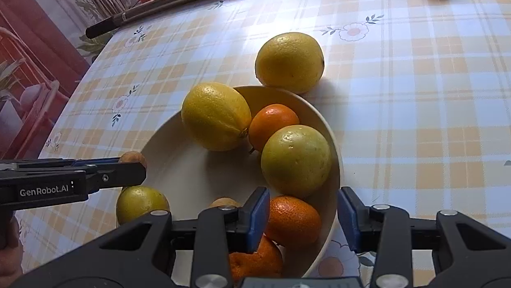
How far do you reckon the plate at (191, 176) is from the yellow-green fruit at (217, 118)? 7.0 centimeters
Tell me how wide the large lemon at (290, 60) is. 5.7 centimeters
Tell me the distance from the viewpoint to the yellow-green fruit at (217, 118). 22.6 centimeters
